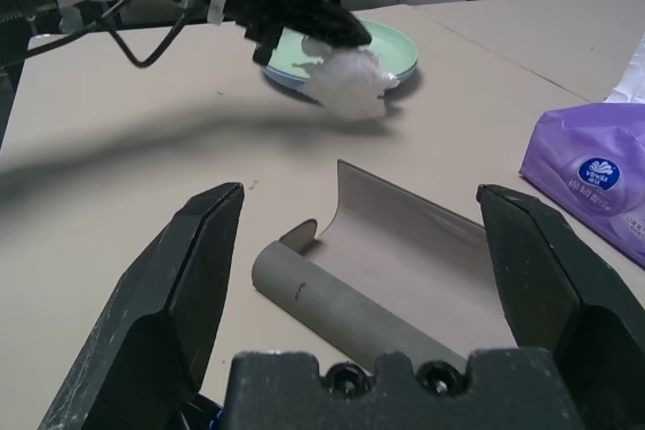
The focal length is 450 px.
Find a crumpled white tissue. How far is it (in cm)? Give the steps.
Location: (350, 82)
Edges: (339, 117), (352, 48)
Size in the image = sqrt((352 - 339)**2 + (117 - 48)**2) = 70 px
Real size ~ 6.4 cm
Distance from the camera = focal length * real size / size in the image = 450 * 6.4 / 70 = 41.1 cm
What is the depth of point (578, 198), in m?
0.320
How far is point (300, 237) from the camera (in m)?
0.280
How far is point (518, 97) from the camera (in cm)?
50.3
